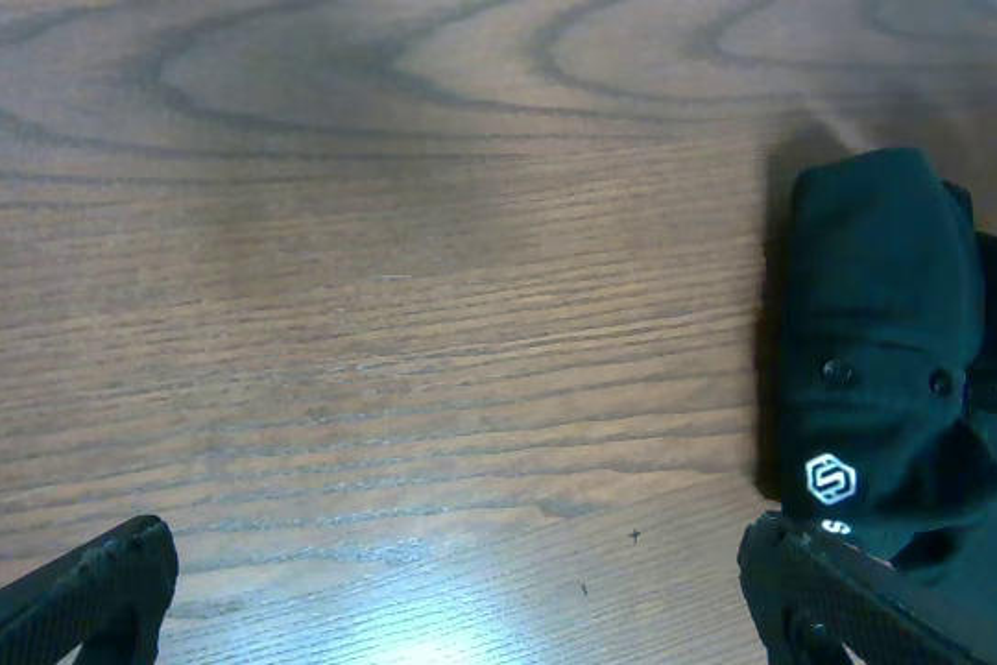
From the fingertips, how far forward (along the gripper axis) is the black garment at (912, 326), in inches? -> Approx. 7.4 in
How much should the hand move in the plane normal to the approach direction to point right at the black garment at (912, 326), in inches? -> Right by 8.6 in and down by 2.0 in
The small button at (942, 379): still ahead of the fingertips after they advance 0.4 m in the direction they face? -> No
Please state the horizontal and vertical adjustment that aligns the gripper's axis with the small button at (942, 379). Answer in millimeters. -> Right by 231 mm and down by 73 mm
